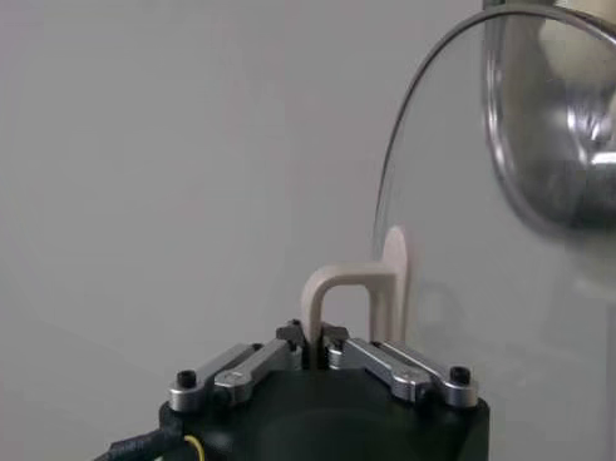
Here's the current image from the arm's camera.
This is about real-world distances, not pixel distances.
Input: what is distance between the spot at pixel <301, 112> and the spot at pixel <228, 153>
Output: 11.1 cm
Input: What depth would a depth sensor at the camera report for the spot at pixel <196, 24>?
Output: 53.8 cm
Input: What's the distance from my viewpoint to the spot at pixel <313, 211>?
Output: 55.4 cm
